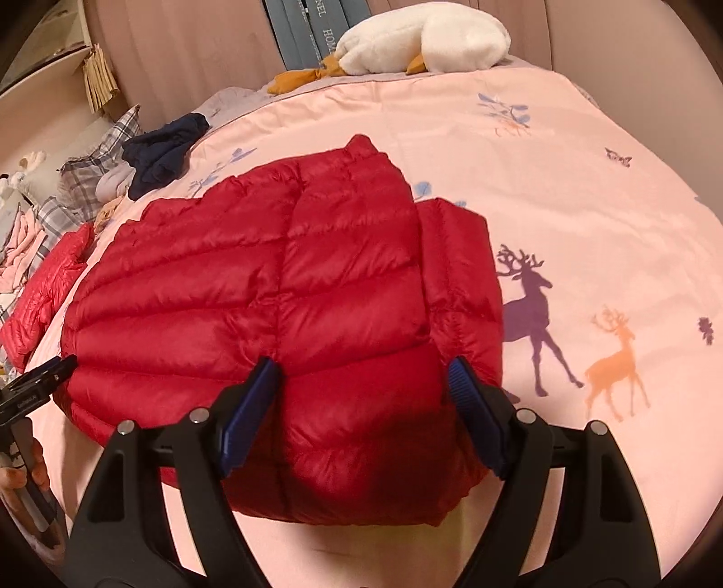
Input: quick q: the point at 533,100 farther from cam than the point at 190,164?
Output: No.
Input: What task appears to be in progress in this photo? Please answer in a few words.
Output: Folding a red quilted garment
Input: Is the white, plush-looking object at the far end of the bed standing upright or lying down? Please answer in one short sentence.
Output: The white, plush-looking object is lying down.
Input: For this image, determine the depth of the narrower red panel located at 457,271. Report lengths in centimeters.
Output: 13.3
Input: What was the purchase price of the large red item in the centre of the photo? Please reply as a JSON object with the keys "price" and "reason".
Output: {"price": null, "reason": "The purchase price cannot be determined from the photo."}
